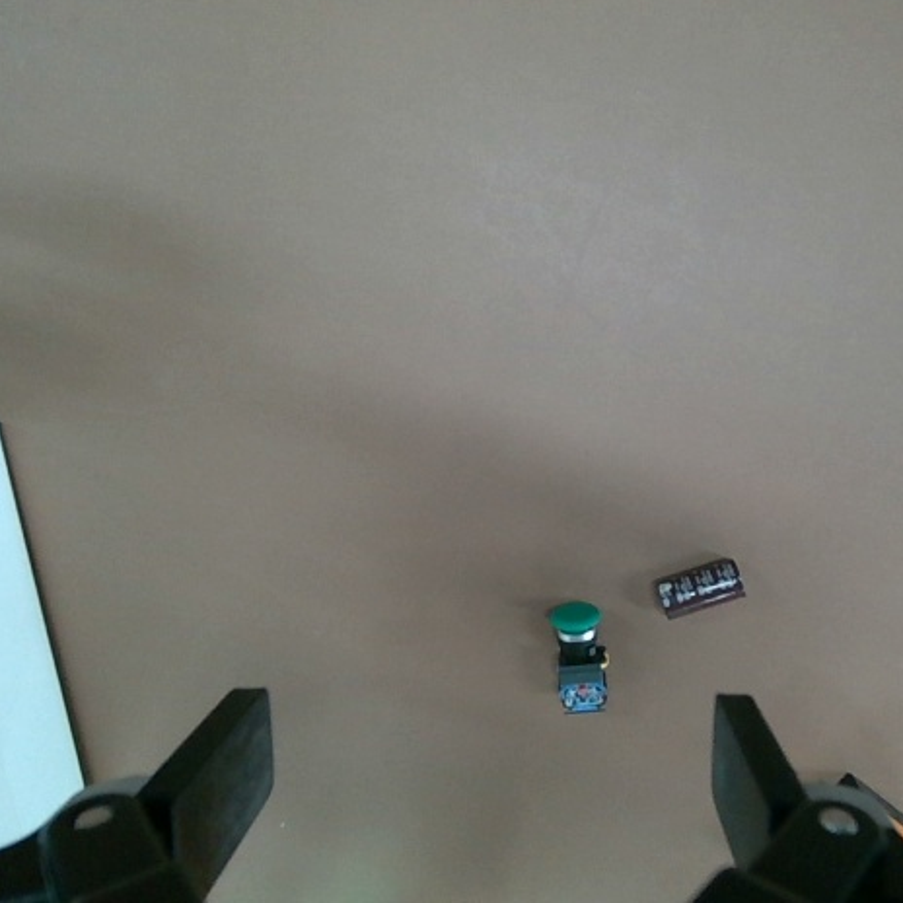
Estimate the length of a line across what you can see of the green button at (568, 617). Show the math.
True size ≈ 3.7 cm
Edges: (551, 617), (600, 617)
Apparent size = 600 - 551 = 49 px
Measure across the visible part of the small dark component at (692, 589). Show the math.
True size ≈ 6.2 cm
Edges: (658, 600), (738, 575)
Apparent size = √((738 - 658)² + (600 - 575)²) = 84 px
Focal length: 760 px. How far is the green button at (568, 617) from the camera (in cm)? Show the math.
Depth = focal length × true size / apparent size = 760 × 3.7 / 49 = 57.4 cm
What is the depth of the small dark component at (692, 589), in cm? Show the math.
Depth = focal length × true size / apparent size = 760 × 6.2 / 84 = 56.1 cm
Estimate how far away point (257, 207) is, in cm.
55.1
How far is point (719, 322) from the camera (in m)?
0.55
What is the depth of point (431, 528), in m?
0.58
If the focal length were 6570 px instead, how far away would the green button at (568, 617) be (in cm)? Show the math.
Depth = focal length × true size / apparent size = 6570 × 3.7 / 49 = 496.1 cm
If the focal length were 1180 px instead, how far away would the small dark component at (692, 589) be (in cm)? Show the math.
Depth = focal length × true size / apparent size = 1180 × 6.2 / 84 = 87.1 cm
